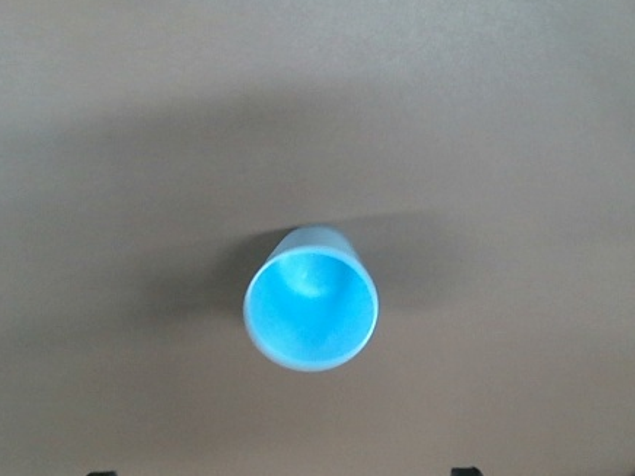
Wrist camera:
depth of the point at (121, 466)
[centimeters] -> 46.0 cm
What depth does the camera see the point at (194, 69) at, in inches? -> 14.4 in
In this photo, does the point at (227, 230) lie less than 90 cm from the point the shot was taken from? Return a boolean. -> True
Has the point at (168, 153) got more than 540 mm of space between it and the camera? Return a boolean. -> False
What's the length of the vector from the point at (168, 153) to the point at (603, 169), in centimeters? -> 29.3 cm
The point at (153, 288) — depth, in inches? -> 16.3 in
